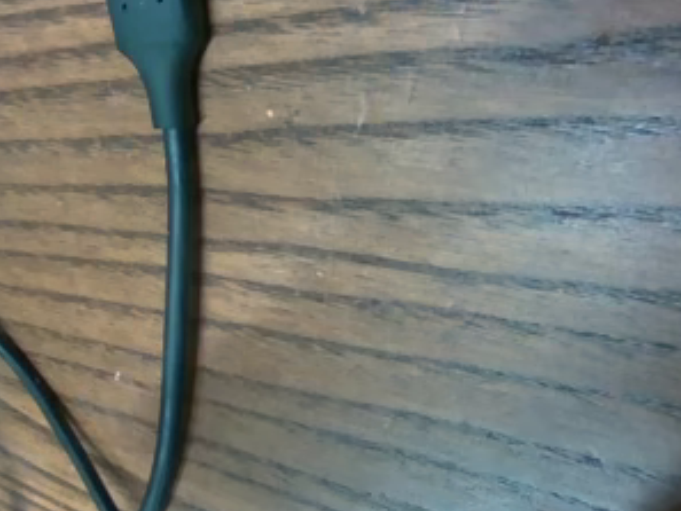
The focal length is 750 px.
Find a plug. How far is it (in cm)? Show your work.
Position in the image: (175, 30)
Edges: (115, 38), (208, 26)
Apparent span = √((208 − 115)² + (38 − 26)²) = 94 px
Actual span ≈ 1.4 cm
Depth = focal length × actual span / apparent span = 750 × 1.4 / 94 = 11.2 cm
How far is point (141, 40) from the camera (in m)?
0.109
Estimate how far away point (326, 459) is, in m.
0.122
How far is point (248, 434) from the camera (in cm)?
13.0
